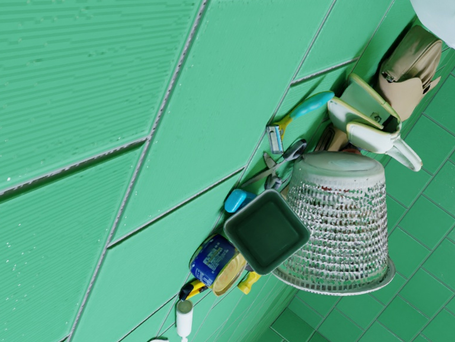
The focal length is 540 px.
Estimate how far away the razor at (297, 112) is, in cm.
70.2
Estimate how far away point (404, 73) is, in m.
1.026
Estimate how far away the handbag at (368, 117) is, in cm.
87.0
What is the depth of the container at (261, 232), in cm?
76.7
